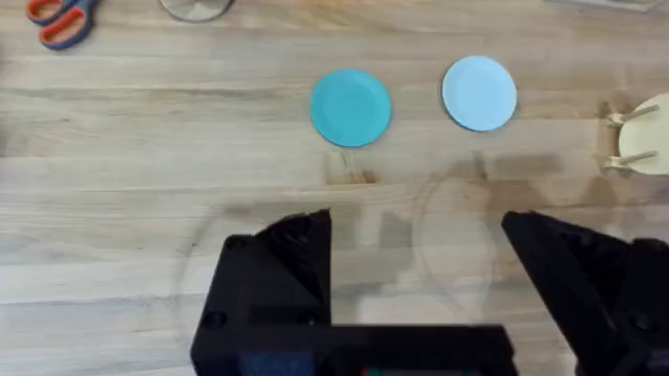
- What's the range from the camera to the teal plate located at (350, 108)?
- 541 millimeters
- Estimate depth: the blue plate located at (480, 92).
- 565 millimeters
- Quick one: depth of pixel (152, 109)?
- 514 millimeters
